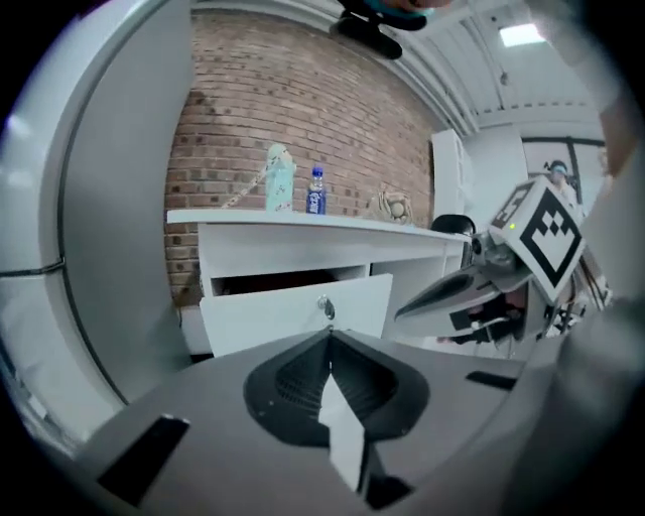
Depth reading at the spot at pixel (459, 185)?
112.3 centimetres
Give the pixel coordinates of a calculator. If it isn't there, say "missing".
missing
